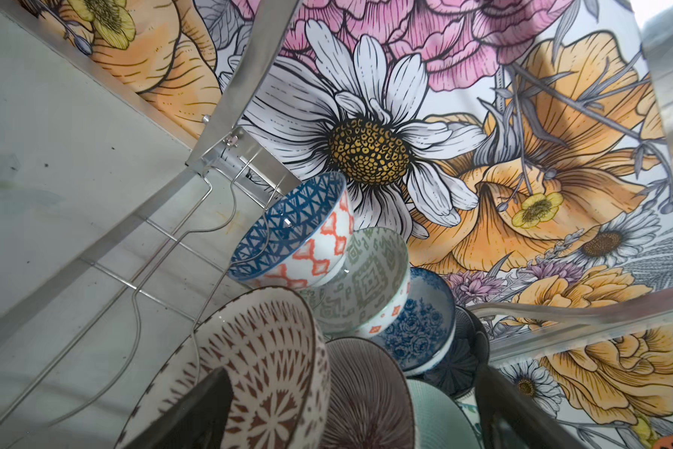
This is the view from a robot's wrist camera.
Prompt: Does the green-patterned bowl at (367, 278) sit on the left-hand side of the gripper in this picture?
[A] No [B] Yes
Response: A

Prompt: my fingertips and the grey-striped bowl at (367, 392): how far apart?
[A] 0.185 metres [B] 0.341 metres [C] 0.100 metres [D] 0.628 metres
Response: C

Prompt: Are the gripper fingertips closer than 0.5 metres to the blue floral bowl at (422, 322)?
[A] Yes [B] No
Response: A

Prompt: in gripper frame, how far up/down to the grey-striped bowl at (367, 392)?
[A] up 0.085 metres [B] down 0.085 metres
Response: B

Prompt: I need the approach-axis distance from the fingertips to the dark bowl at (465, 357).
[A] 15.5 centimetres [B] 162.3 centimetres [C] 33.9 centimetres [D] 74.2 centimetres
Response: A

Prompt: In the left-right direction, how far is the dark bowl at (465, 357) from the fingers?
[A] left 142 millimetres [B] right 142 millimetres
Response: B

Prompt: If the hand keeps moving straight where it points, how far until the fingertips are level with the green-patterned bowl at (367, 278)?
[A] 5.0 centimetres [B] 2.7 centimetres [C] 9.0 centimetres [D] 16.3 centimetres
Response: D

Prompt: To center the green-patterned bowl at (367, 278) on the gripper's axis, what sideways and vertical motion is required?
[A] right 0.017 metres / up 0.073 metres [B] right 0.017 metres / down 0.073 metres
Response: B

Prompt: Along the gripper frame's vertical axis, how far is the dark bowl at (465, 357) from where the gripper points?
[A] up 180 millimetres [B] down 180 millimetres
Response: B

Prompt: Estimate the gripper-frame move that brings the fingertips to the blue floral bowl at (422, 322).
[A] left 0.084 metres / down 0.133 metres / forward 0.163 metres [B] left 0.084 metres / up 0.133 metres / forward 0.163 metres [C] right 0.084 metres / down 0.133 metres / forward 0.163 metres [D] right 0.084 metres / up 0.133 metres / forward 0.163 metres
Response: C

